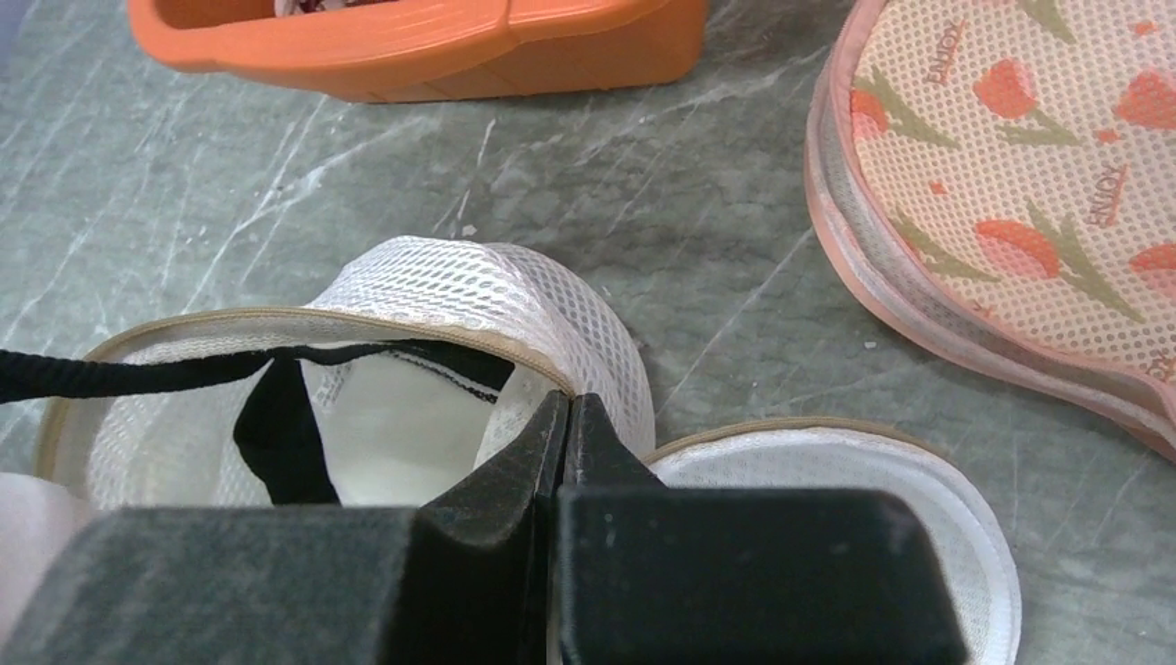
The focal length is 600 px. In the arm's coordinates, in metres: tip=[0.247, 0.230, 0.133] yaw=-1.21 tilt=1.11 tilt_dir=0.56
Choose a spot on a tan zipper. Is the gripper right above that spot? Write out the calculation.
Tan zipper: pixel (504, 347)
Where the gripper would land: (693, 425)
Offset right in the picture ≈ -0.021 m
Offset up in the picture ≈ 0.016 m
Picture right, in the arm's axes = (cos(yaw), sin(yaw)) = (cos(-1.21), sin(-1.21)) = (0.353, -0.936)
Picture up, in the arm's axes = (-sin(yaw), cos(yaw)) = (0.936, 0.353)
Move = offset right × picture right + offset up × picture up = -0.021 × (0.353, -0.936) + 0.016 × (0.936, 0.353) = (0.008, 0.025) m
New position = tip + move = (0.247, 0.230) + (0.008, 0.025) = (0.255, 0.255) m
Length of the move = √(0.008² + 0.025²) = 0.026 m
Lined up (within 0.02 m)? 0.026 ≥ 0.02, so no
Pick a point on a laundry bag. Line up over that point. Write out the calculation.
Laundry bag: pixel (990, 153)
Where the gripper would land: (693, 425)
Offset right in the picture ≈ 0.118 m
Offset up in the picture ≈ 0.095 m
Picture right, in the arm's axes = (cos(yaw), sin(yaw)) = (cos(-1.21), sin(-1.21)) = (0.353, -0.936)
Picture up, in the arm's axes = (-sin(yaw), cos(yaw)) = (0.936, 0.353)
Move = offset right × picture right + offset up × picture up = 0.118 × (0.353, -0.936) + 0.095 × (0.936, 0.353) = (0.131, -0.077) m
New position = tip + move = (0.247, 0.230) + (0.131, -0.077) = (0.378, 0.153) m
Length of the move = √(0.131² + (-0.077)²) = 0.152 m
Lined up already (within 0.02 m)? 0.152 ≥ 0.02, so no
